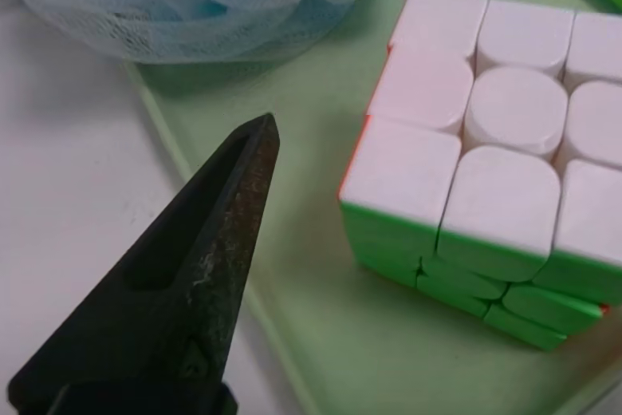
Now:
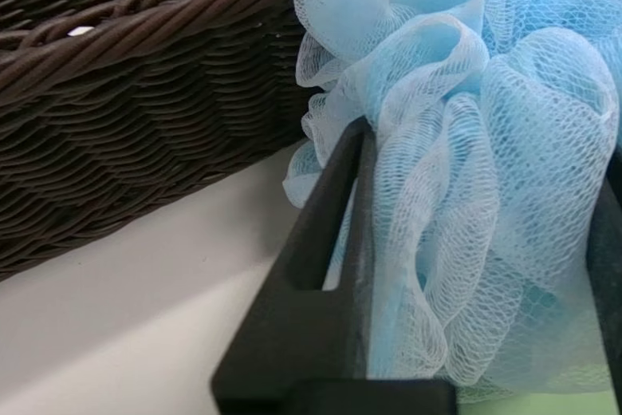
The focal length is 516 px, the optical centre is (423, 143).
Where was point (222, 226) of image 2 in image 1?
out of view
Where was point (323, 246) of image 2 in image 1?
on the gripper
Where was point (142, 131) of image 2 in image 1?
out of view
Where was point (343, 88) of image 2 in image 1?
out of view
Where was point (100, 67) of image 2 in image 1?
out of view
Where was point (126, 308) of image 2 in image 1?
out of view
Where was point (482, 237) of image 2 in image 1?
out of view
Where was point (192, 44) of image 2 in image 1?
out of view
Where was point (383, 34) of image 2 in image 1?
out of view
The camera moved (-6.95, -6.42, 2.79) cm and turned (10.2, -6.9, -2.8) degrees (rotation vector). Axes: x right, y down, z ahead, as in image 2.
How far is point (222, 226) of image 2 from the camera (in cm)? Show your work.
In image 1: out of view, so can't triangulate
Estimated depth ≈ 20.0 cm
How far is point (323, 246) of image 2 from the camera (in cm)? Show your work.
In image 1: it moves with the camera, so can't triangulate
Estimated depth ≈ 8.7 cm
